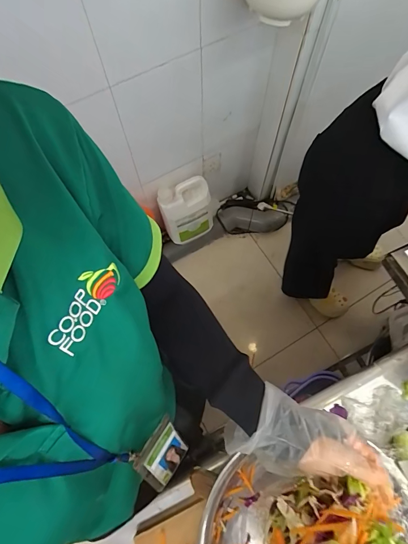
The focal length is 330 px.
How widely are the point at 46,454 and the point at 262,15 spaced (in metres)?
0.906

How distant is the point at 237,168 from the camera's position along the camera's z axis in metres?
1.433

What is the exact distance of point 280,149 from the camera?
1.416m

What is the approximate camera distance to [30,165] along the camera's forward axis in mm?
209

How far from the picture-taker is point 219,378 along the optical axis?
0.398 m

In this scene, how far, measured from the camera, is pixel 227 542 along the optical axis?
16.27 inches

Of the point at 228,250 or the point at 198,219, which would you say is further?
the point at 228,250

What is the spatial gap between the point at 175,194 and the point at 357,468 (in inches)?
42.92

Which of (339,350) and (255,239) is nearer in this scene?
(339,350)

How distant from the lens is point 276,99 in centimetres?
116.2

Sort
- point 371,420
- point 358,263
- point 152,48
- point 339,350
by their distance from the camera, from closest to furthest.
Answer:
point 371,420
point 152,48
point 339,350
point 358,263

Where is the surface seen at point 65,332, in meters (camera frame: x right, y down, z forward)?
(-0.101, 0.044, 0.237)

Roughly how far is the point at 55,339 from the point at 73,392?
4.5 cm

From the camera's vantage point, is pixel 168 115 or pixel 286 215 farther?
pixel 286 215

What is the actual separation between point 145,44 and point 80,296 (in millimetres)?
855

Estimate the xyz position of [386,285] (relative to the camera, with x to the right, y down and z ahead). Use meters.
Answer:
(0.774, 0.059, 1.382)

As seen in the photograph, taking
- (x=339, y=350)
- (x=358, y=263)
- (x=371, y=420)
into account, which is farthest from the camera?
(x=358, y=263)

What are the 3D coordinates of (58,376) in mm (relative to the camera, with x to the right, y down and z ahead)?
(-105, 76, 236)

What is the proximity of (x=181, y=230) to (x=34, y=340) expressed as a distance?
1151 millimetres

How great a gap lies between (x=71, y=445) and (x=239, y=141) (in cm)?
124.0

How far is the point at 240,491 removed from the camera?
1.416 ft

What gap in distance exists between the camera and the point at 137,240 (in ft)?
1.050

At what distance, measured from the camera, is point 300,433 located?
1.052 feet
